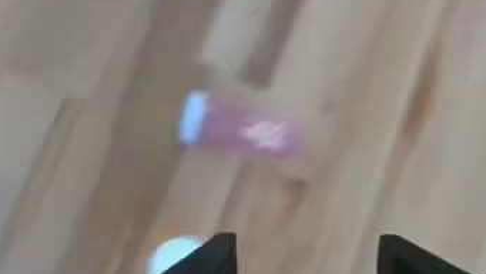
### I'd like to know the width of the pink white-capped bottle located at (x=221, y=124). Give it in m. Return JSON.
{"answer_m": 0.027}

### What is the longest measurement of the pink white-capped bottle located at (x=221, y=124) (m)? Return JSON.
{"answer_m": 0.068}

